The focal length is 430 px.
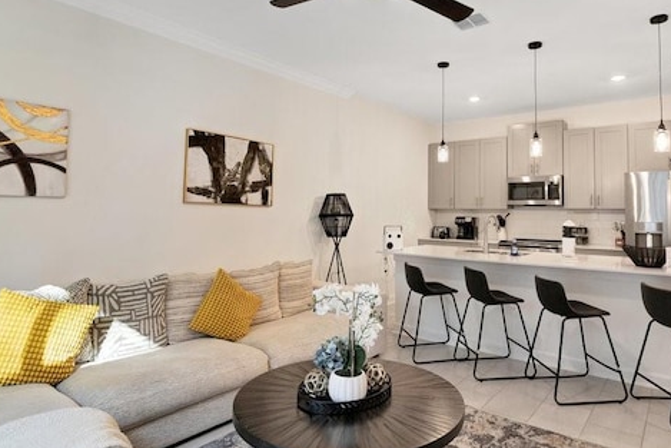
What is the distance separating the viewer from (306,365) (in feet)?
8.46

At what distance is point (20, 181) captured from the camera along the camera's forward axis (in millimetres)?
2891

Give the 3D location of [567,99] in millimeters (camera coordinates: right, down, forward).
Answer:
(2899, -1556, 5078)

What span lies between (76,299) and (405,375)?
206 centimetres

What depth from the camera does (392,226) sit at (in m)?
5.90

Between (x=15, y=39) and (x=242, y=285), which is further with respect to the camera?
(x=242, y=285)

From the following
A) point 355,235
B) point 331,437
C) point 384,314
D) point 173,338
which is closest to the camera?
point 331,437

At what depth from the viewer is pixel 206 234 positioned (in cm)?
386

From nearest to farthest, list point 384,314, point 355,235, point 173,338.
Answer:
point 173,338 < point 384,314 < point 355,235

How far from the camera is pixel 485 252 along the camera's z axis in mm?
4427

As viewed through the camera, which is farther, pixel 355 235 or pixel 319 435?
pixel 355 235

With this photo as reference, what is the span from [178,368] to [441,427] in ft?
5.23

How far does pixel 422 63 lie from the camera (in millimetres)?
4172

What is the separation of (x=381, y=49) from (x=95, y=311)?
3006 millimetres

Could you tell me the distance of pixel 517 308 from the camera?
158 inches

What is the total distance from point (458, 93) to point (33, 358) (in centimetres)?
467

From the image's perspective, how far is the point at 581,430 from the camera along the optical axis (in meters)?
2.69

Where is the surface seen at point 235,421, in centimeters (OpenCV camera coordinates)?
(-42, 84, 196)

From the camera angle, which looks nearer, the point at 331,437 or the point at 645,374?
the point at 331,437

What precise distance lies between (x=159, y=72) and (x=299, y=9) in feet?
4.09

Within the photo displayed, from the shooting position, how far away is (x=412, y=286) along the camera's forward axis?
4.18m

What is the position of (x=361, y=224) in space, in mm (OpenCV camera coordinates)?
(346, -13, 5504)

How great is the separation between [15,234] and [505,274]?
12.6ft
